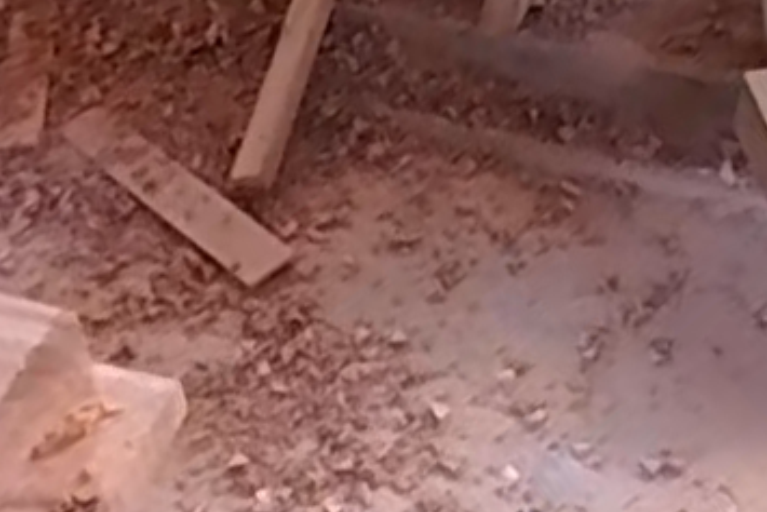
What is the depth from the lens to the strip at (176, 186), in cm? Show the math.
Edges: (79, 113), (278, 274)
Physical size across the line of sight ≈ 26.8 cm
Size in the image = √((278 - 79)² + (274 - 113)²) = 256 px
Focal length ≈ 1330 px
Distance = focal length × physical size / size in the image = 1330 × 26.8 / 256 = 139.2 cm
